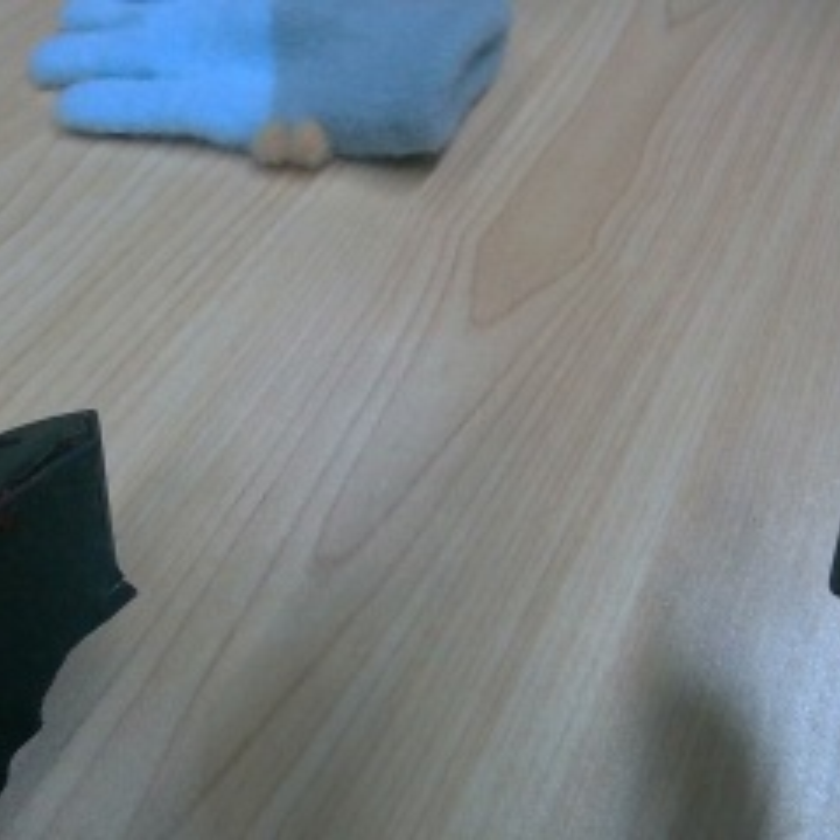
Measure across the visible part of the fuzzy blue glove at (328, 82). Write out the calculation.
Real size ≈ 12.5 cm
Endpoints: (36, 82), (488, 82)
Size in pixels = 488 - 36 = 452 px
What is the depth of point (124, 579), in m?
0.123
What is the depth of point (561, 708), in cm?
11.1
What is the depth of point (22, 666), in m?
0.074
